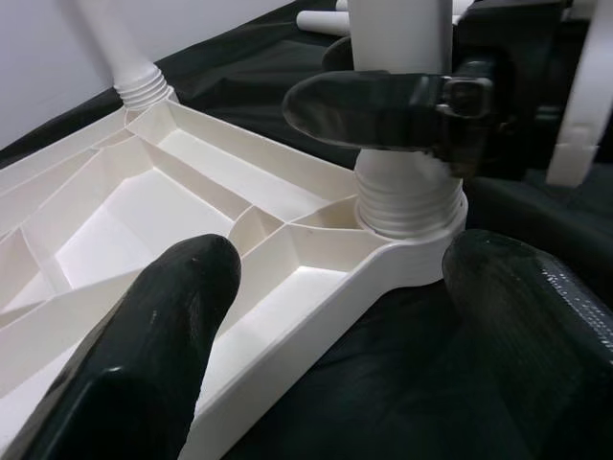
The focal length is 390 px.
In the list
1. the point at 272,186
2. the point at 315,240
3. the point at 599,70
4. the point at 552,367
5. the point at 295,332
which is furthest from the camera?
the point at 272,186

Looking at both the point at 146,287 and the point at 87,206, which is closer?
the point at 146,287

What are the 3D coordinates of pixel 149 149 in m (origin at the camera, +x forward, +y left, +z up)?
(0.330, 0.137, 0.070)

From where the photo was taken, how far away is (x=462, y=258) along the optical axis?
3.55 inches

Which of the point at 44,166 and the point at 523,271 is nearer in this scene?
the point at 523,271

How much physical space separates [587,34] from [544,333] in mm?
80

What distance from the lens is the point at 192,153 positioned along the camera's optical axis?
338 mm

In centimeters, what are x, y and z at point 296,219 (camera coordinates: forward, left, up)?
(20.6, 0.8, 0.6)

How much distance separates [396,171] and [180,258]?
0.10m

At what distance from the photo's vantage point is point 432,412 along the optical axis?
155 mm

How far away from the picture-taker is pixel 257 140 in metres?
0.27

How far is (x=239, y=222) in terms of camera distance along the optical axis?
0.21 m

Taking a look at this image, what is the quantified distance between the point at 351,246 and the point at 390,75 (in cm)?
9.4

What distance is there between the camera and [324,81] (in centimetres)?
11.8

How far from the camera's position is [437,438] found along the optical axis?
0.487ft

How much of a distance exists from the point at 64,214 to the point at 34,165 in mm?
58

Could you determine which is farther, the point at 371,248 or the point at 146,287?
the point at 371,248

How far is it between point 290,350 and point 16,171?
28.5 cm

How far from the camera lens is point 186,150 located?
345mm

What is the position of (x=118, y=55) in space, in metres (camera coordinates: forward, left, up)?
(0.327, 0.163, 0.149)

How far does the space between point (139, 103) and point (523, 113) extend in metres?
0.33

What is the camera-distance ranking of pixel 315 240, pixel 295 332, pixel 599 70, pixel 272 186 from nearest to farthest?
pixel 599 70
pixel 295 332
pixel 315 240
pixel 272 186

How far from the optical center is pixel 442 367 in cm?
16.7
